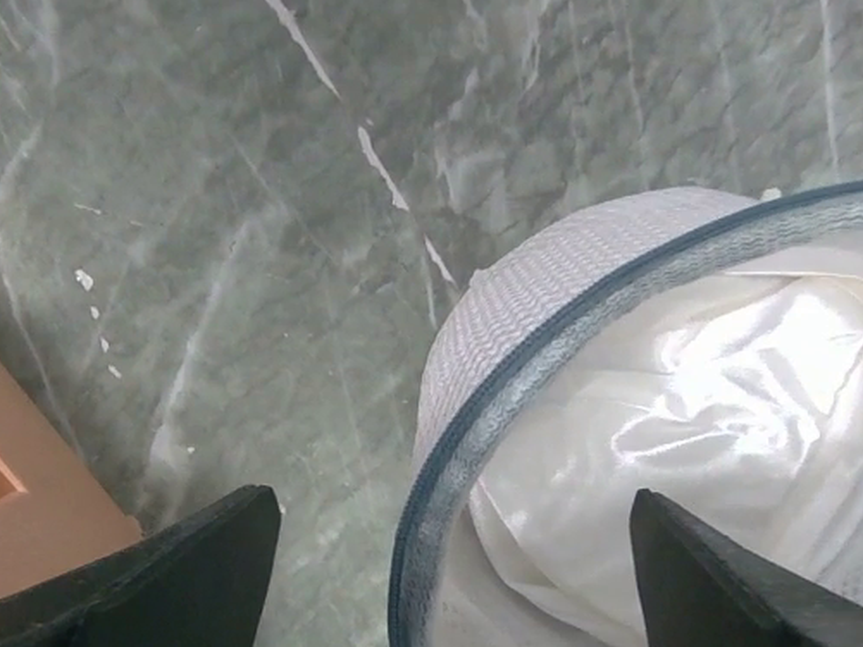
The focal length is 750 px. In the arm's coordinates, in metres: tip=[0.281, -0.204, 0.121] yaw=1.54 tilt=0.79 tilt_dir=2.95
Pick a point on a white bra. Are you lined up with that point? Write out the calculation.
White bra: pixel (719, 410)
Where the gripper would land if it went straight down: (451, 501)
Error right in the picture ≈ 0.092 m
Error up in the picture ≈ 0.011 m
Picture right, in the arm's axes = (cos(yaw), sin(yaw)) = (cos(1.54), sin(1.54)) = (0.031, 1.000)
Picture up, in the arm's axes = (-sin(yaw), cos(yaw)) = (-1.000, 0.031)
Move = error right · picture right + error up · picture up = 0.092 · (0.031, 1.000) + 0.011 · (-1.000, 0.031) = (-0.008, 0.092) m
New position = tip + move = (0.281, -0.204) + (-0.008, 0.092) = (0.273, -0.112) m
Length of the move = √((-0.008)² + 0.092²) = 0.092 m
Lined up (within 0.02 m)? 0.092 ≥ 0.02, so no
